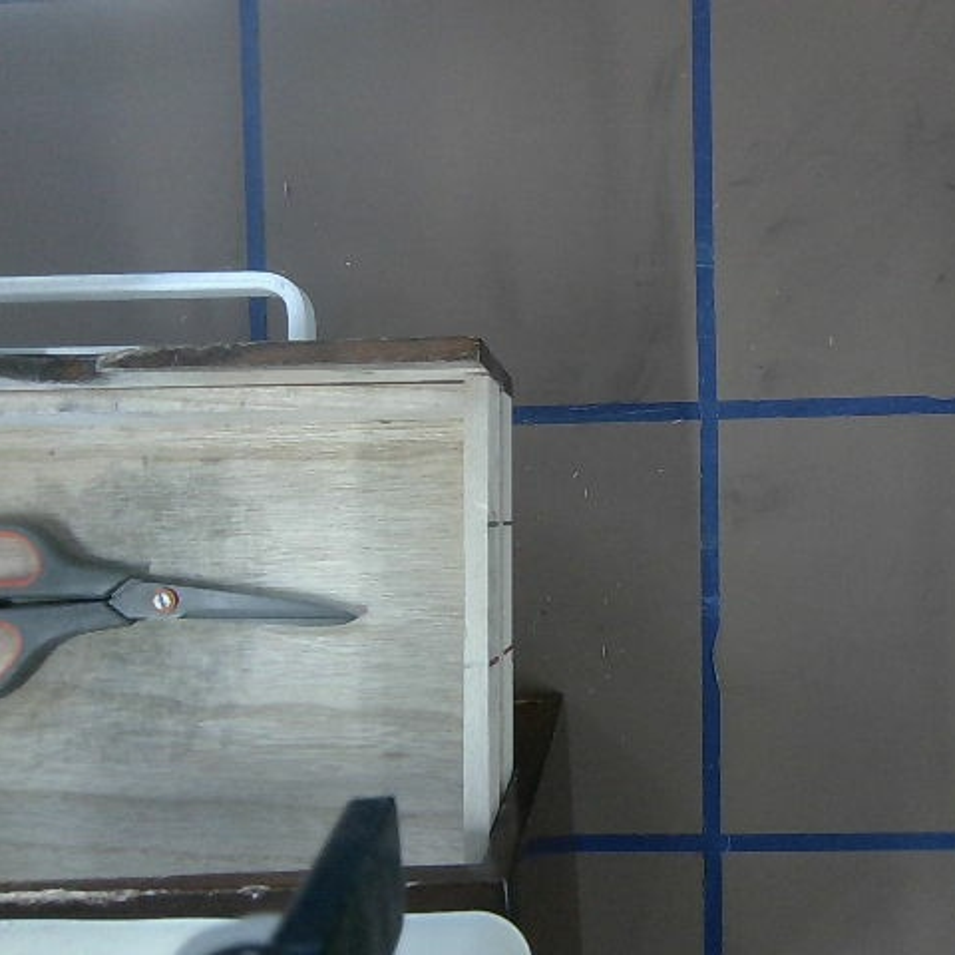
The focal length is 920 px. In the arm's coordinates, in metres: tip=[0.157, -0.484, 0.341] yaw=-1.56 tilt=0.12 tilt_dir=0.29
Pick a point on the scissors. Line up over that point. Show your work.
Scissors: at (36, 595)
Spot straight below the gripper: (654, 591)
Error right in the image ≈ -0.261 m
Error up in the image ≈ 0.015 m
Image right, in the arm's axes = (cos(yaw), sin(yaw)) = (cos(-1.56), sin(-1.56)) = (0.011, -1.000)
Image up, in the arm's axes = (-sin(yaw), cos(yaw)) = (1.000, 0.011)
Move = error right × image right + error up × image up = -0.261 × (0.011, -1.000) + 0.015 × (1.000, 0.011) = (0.012, 0.261) m
New position = tip + move = (0.157, -0.484) + (0.012, 0.261) = (0.169, -0.223) m
Length of the move = √(0.012² + 0.261²) = 0.261 m
Already lined up (within 0.02 m)? 0.261 ≥ 0.02, so no
